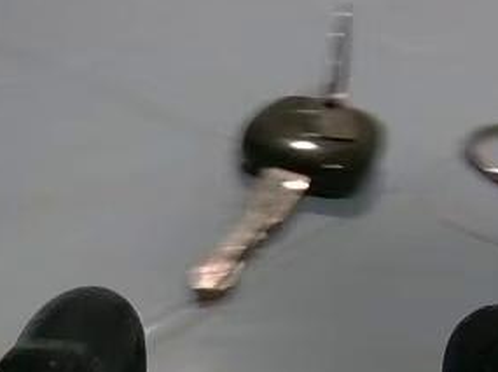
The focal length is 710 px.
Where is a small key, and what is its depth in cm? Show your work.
Pixel: (304, 144)
Edges: (244, 128), (330, 196)
Span in pixels = √((330 − 244)² + (196 − 128)²) = 110 px
Actual span ≈ 2.9 cm
Distance from the camera = focal length × actual span / span in pixels = 710 × 2.9 / 110 = 18.7 cm
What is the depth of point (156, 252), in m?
0.16
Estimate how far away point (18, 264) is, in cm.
14.8
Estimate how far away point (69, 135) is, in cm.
19.8
